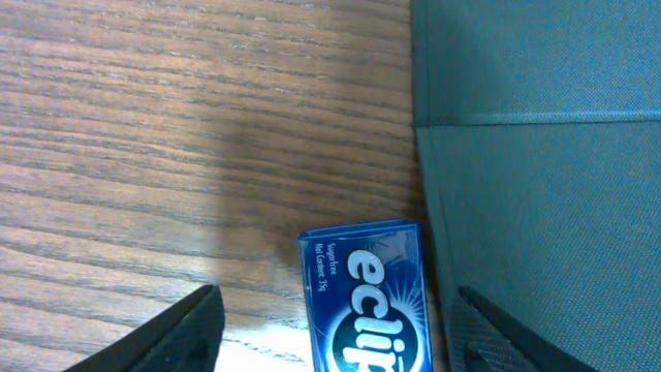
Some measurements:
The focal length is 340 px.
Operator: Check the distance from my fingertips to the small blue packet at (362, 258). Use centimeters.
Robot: About 1.7 cm.
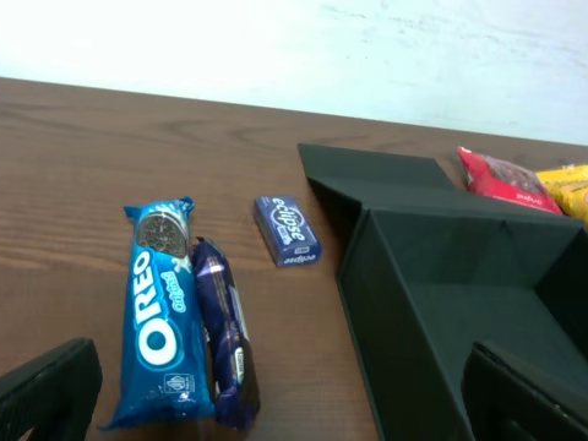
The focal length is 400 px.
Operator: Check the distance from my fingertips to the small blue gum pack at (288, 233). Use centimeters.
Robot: About 25.1 cm.
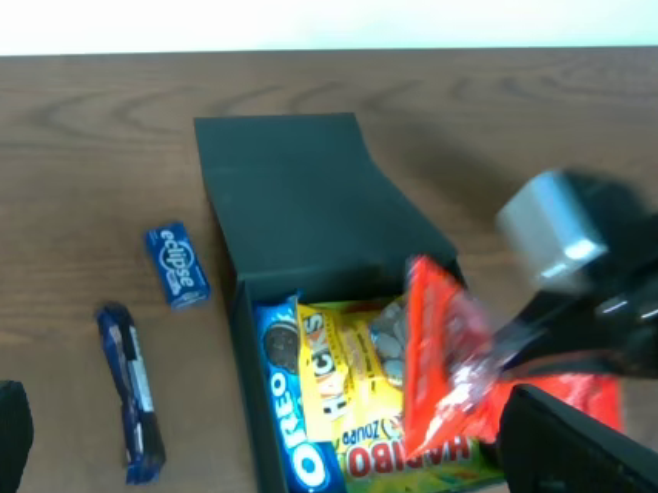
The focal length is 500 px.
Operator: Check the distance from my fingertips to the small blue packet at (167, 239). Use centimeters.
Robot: About 38.4 cm.
